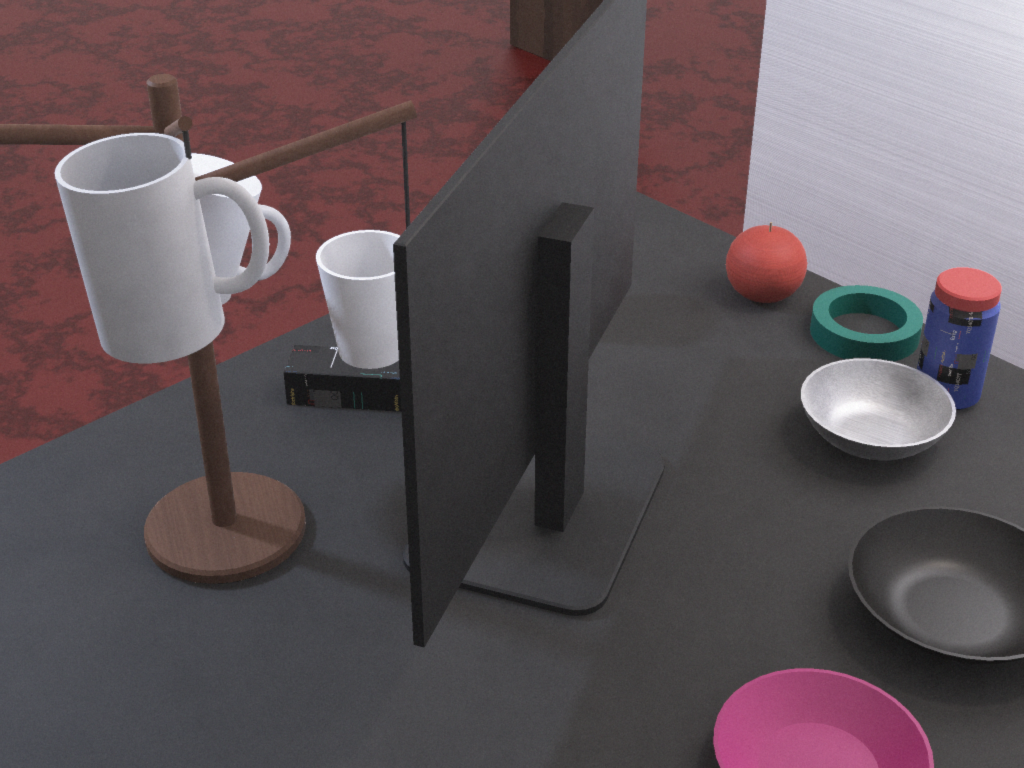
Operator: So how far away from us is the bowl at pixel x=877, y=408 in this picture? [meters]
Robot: 1.35 m
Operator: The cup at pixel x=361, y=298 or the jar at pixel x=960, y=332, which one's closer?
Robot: the cup
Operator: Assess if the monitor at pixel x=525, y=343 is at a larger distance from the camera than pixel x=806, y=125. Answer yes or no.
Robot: no
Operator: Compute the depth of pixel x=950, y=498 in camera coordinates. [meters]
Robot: 1.26 m
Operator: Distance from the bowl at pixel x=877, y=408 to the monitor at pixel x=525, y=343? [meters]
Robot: 0.42 m
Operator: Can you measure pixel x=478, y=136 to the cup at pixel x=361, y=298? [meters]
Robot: 2.52 m
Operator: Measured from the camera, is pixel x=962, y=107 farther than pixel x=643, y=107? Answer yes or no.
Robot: no
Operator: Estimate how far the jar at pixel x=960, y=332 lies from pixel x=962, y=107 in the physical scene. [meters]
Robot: 0.46 m
